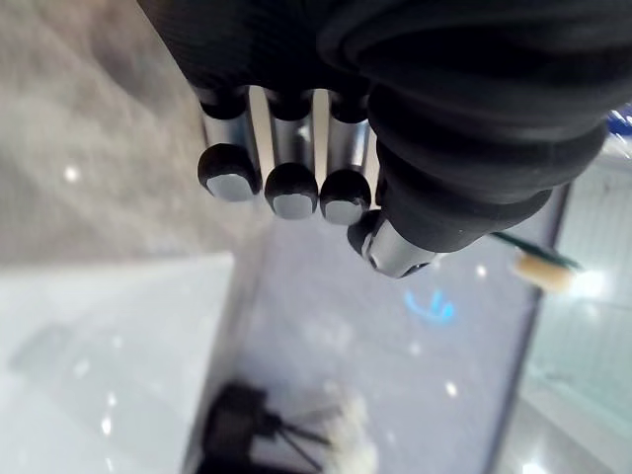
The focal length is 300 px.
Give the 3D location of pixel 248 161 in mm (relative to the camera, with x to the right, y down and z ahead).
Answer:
(-27, -31, 107)

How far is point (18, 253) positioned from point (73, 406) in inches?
4.11

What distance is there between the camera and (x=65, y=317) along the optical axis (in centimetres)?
16.6

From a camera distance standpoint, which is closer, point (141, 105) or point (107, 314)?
point (141, 105)

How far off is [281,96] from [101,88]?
0.075 metres

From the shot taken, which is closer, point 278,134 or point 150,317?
point 278,134

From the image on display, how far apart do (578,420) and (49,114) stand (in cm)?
45.3

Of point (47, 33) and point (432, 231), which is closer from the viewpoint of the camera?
point (432, 231)

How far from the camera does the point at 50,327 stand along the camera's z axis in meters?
0.165

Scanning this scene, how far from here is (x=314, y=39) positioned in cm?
6.6

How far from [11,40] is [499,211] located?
0.153 metres

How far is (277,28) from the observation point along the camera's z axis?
0.067 metres

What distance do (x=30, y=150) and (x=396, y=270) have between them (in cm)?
14.2

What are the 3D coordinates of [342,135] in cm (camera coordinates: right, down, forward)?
(0.6, -4.1, 11.1)

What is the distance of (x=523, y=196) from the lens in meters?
0.062

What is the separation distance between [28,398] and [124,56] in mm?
188

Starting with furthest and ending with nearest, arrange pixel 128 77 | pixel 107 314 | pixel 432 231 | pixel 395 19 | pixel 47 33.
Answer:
pixel 107 314 > pixel 128 77 > pixel 47 33 > pixel 432 231 > pixel 395 19

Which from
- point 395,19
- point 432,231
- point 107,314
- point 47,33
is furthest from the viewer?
point 107,314

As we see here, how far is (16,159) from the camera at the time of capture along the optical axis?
0.108 metres

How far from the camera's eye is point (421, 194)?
69 millimetres

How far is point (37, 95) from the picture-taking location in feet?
0.339

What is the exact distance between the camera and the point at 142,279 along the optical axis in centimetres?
17.4

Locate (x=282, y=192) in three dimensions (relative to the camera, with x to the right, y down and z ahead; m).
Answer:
(-0.016, -0.020, 0.110)
